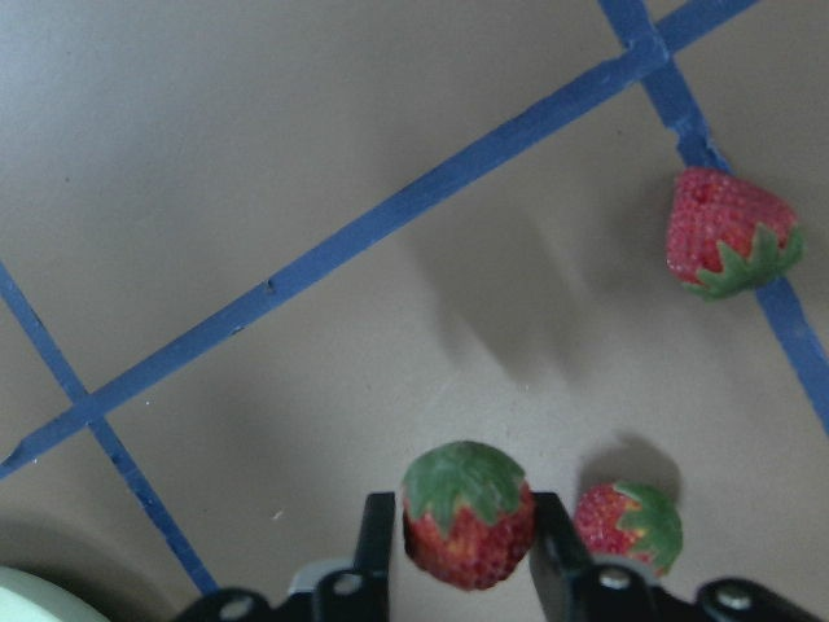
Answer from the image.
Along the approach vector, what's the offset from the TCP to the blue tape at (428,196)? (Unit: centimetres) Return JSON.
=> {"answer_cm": 3.8}
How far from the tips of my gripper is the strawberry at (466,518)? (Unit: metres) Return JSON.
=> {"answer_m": 0.027}
